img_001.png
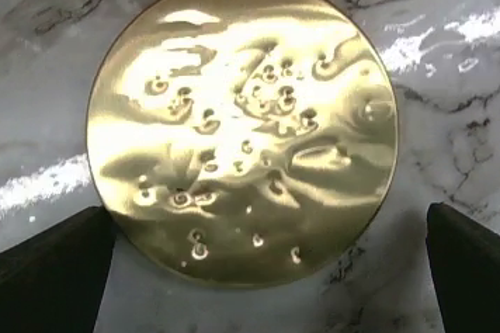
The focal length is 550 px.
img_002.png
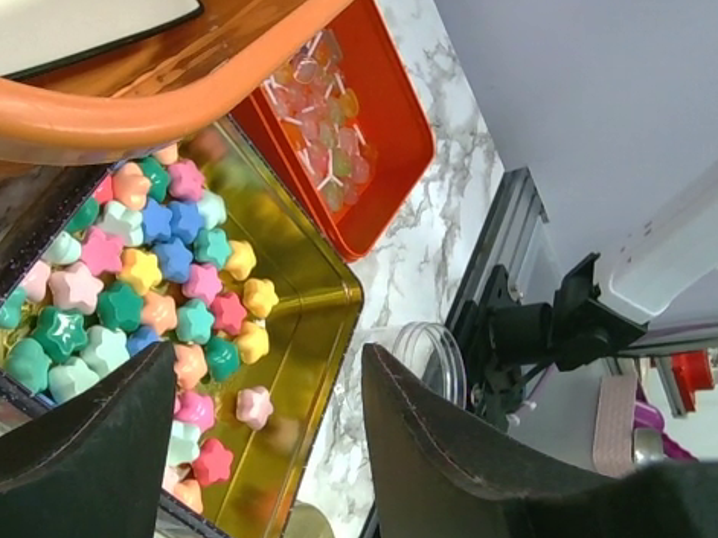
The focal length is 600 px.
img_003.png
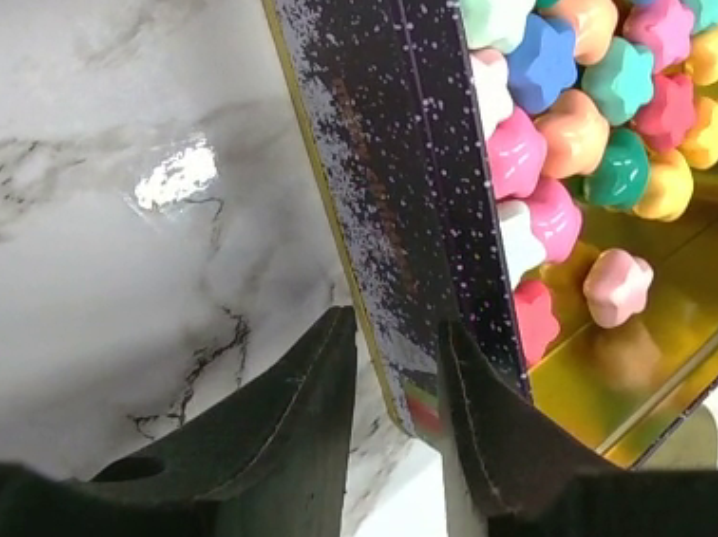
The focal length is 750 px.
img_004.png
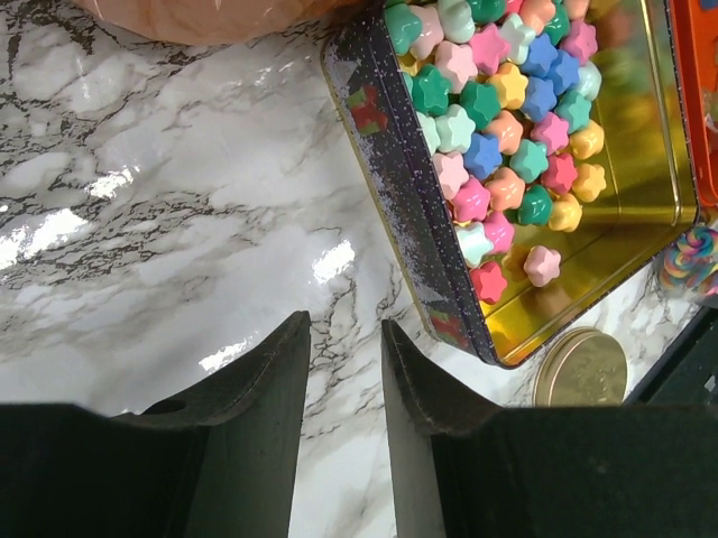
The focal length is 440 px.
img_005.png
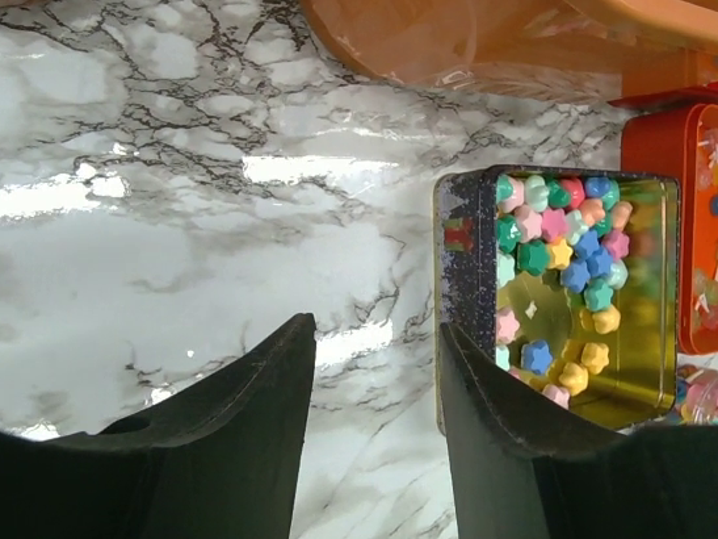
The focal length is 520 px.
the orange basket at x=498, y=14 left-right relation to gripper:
Right
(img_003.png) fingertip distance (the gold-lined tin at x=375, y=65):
5 centimetres
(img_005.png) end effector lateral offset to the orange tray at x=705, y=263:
Right 29 centimetres
